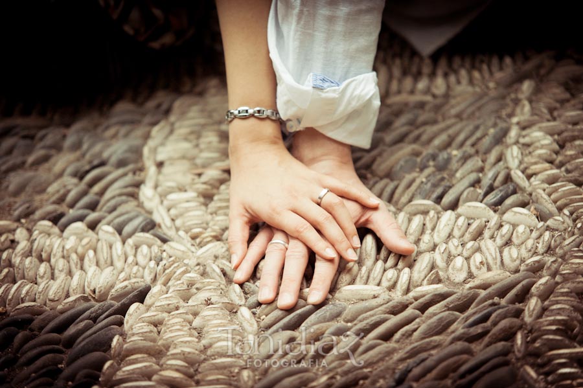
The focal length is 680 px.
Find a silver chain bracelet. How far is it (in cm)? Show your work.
Position in the image: (252, 113)
Edges: (225, 114), (278, 113)
Size in the image = √((278 - 225)² + (114 - 113)²) = 53 px
Real size ≈ 6.3 cm
Distance = focal length × real size / size in the image = 680 × 6.3 / 53 = 80.8 cm
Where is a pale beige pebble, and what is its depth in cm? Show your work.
Position in the image: (359, 292)
Edges: (334, 294), (386, 290)
Size in the image = √((386 - 334)² + (294 - 290)²) = 52 px
Real size ≈ 5.3 cm
Distance = focal length × real size / size in the image = 680 × 5.3 / 52 = 69.3 cm
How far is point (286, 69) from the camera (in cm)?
76.4
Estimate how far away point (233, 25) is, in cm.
80.1
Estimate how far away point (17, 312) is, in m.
0.708
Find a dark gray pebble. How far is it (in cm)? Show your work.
Position in the image: (438, 360)
Edges: (405, 379), (467, 343)
Size in the image = √((467 - 405)² + (379 - 343)²) = 72 px
Real size ≈ 6.4 cm
Distance = focal length × real size / size in the image = 680 × 6.4 / 72 = 60.4 cm
